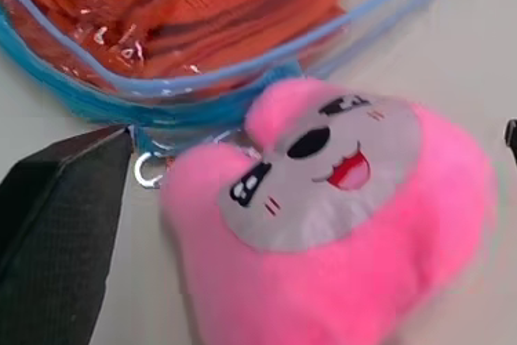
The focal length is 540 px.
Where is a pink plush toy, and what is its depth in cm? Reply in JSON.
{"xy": [317, 240], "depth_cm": 13.6}
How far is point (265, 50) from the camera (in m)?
0.229
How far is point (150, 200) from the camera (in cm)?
20.7
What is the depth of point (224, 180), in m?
0.167
